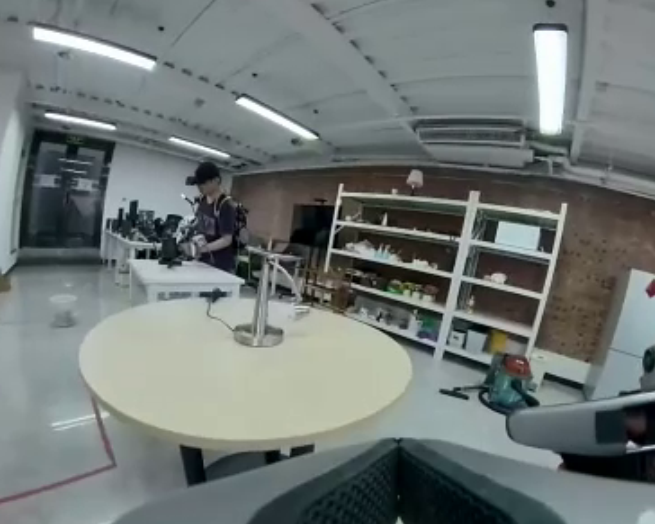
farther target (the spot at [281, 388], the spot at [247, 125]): spot at [247, 125]
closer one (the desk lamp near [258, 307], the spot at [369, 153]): desk lamp near [258, 307]
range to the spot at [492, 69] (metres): 1.91
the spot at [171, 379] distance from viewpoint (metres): 0.53
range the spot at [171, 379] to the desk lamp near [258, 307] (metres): 0.34
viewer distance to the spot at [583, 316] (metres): 2.27
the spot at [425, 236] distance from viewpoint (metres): 3.25
